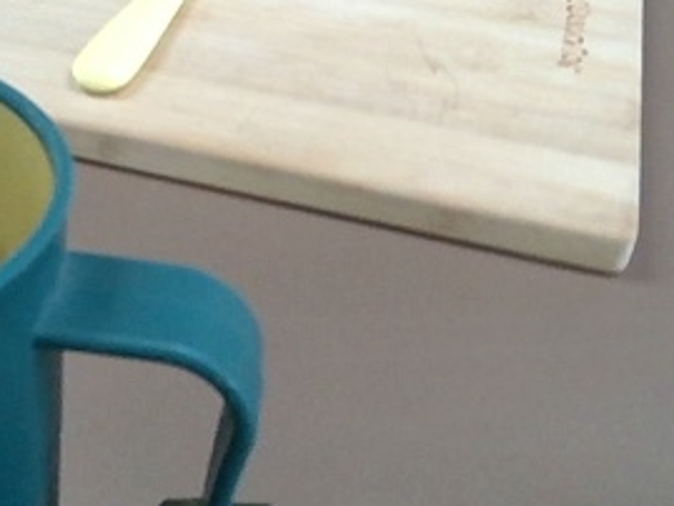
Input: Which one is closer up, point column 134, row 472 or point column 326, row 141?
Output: point column 134, row 472
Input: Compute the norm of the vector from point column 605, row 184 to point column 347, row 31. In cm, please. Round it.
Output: 12
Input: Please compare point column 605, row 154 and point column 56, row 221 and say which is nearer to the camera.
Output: point column 56, row 221
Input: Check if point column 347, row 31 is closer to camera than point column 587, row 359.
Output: no
